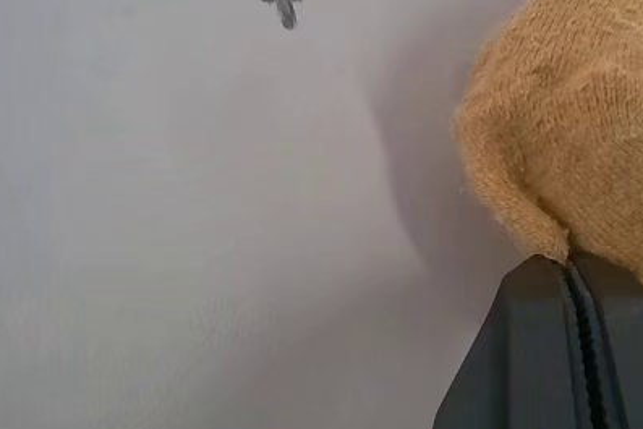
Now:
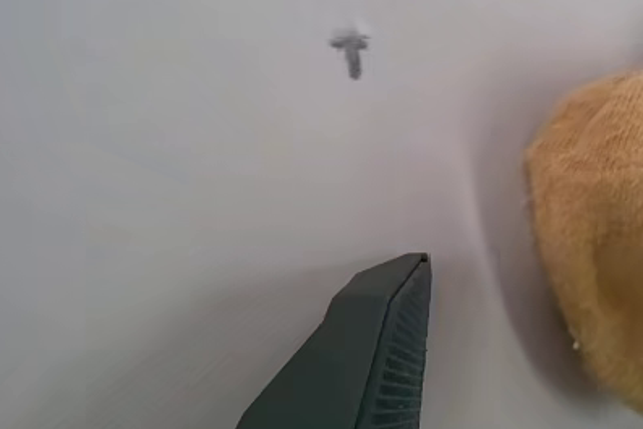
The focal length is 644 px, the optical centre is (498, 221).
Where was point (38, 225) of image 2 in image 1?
out of view
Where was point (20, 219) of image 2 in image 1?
out of view
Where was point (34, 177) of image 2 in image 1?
out of view
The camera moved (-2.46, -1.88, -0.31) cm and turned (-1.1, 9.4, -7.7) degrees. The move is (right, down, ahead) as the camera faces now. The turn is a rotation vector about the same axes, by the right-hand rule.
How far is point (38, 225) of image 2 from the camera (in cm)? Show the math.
Match in image 1: out of view, so can't triangulate
Depth ≈ 6.6 cm
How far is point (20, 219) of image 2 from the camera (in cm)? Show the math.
Match in image 1: out of view, so can't triangulate
Depth ≈ 6.5 cm
